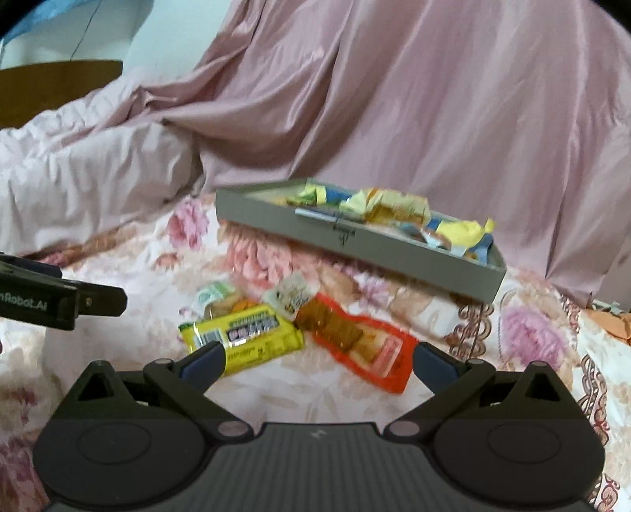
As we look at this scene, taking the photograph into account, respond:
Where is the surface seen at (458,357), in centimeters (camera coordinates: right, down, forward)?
(14.4, 8.7, 27.1)

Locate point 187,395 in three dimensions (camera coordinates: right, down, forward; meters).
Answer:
(-0.034, 0.031, 0.065)

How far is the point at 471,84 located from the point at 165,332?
2.075ft

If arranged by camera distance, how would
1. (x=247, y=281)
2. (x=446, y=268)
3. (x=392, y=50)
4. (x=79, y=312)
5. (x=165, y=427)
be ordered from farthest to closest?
(x=392, y=50)
(x=247, y=281)
(x=446, y=268)
(x=79, y=312)
(x=165, y=427)

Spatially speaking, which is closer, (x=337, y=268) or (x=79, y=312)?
(x=79, y=312)

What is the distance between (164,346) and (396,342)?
234mm

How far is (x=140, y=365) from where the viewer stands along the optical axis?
223 mm

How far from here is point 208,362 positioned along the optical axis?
10.8 centimetres

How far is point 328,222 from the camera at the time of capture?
289 mm

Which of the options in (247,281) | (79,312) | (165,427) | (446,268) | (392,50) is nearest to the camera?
(165,427)

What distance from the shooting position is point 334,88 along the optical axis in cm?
47.2

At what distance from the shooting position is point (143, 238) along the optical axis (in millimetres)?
435

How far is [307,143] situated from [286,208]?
0.991 feet

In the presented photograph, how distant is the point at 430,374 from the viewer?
11.2 cm

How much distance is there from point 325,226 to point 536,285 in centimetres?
29.6

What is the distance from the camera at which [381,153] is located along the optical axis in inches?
22.73

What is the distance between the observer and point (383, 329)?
11.78 inches

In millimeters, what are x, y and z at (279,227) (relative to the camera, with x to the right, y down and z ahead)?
(-44, -51, 321)

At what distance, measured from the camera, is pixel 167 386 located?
0.068m

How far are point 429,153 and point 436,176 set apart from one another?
0.048 m

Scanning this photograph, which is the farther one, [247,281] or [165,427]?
[247,281]

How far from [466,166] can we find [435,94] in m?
0.164

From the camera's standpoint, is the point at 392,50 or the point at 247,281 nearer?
the point at 247,281
